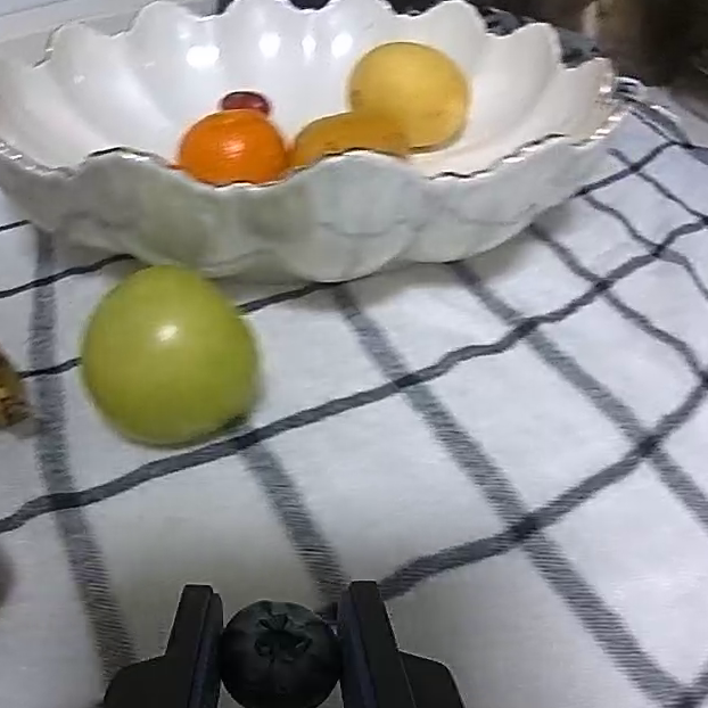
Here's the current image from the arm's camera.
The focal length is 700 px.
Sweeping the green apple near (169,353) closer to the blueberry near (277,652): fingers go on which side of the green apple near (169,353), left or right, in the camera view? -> Left.
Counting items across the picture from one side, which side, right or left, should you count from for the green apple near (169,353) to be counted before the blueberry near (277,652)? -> Left.
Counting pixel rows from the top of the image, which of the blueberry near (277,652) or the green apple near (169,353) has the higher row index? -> The blueberry.
